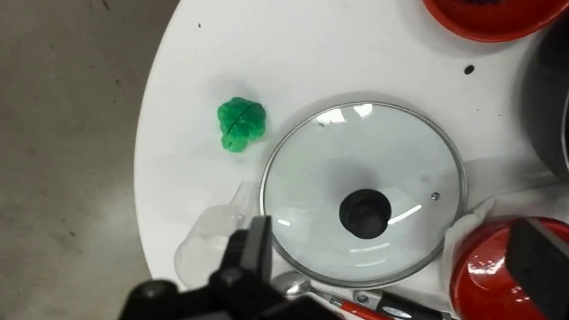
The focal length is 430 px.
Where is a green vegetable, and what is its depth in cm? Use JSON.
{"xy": [242, 115], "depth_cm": 43.7}
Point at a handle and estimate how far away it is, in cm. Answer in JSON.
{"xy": [354, 309], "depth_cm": 58.7}
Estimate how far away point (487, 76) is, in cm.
46.9
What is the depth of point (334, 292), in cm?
58.2
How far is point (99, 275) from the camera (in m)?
1.454
